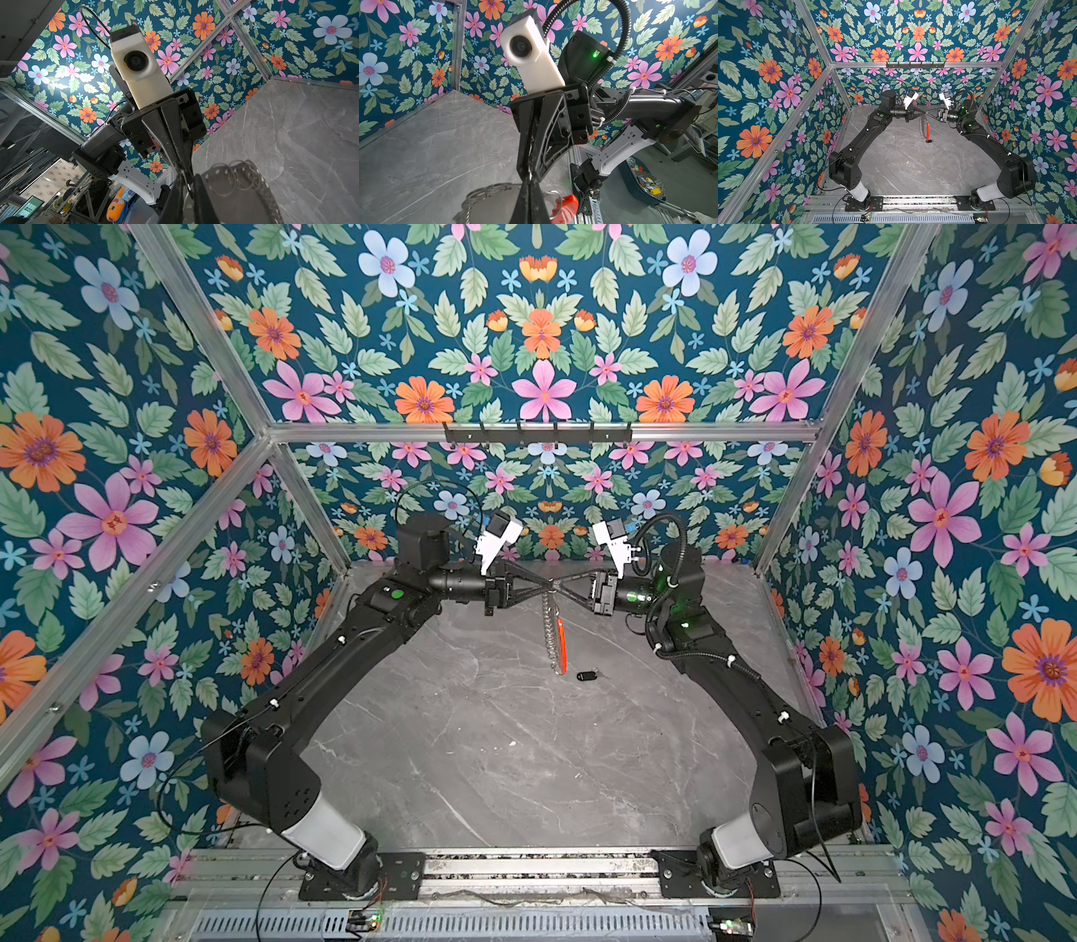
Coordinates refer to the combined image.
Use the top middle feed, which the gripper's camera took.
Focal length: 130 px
- what is distance of the spot at pixel (451, 125) to the camera
(Unit: cm)
- 53.3 centimetres
- Given the spot at pixel (457, 50) and the spot at pixel (593, 179), return the one closer to the camera.
- the spot at pixel (593, 179)
- Guess how far the spot at pixel (537, 51) is from the lens. (Unit: cm)
- 12.0 centimetres
- depth of the spot at pixel (414, 108)
(Unit: cm)
- 53.7 centimetres
- How far does the camera sit from the spot at pixel (612, 91)? (Unit: cm)
- 28.0 centimetres
